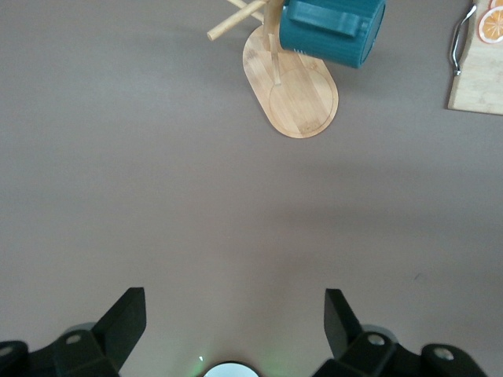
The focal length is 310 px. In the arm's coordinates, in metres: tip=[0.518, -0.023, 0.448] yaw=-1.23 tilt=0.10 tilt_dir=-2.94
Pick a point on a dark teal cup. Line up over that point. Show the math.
Dark teal cup: at (335, 31)
Going straight down, the gripper lands at: (252, 181)
Offset right in the picture ≈ 0.094 m
Offset up in the picture ≈ 0.194 m
Picture right, in the arm's axes = (cos(yaw), sin(yaw)) = (cos(-1.23), sin(-1.23)) = (0.334, -0.942)
Picture up, in the arm's axes = (-sin(yaw), cos(yaw)) = (0.942, 0.334)
Move = offset right * picture right + offset up * picture up = 0.094 * (0.334, -0.942) + 0.194 * (0.942, 0.334) = (0.214, -0.024) m
New position = tip + move = (0.518, -0.023) + (0.214, -0.024) = (0.732, -0.047) m
Length of the move = sqrt(0.214^2 + (-0.024)^2) = 0.215 m
Lined up already (within 0.02 m)? 0.215 >= 0.02, so no
